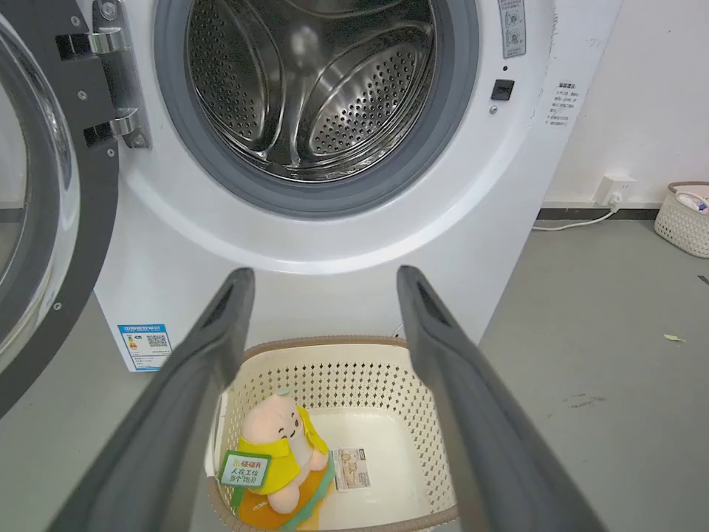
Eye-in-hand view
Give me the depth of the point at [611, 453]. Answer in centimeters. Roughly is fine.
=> 59 centimeters or so.
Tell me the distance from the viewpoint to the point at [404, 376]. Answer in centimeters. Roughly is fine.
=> 56 centimeters or so.
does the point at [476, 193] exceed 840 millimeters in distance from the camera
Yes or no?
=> No
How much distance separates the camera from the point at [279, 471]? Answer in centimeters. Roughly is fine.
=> About 40 centimeters from the camera.
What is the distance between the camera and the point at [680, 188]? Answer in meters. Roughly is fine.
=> About 1.16 meters from the camera.
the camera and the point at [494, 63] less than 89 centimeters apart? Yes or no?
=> Yes
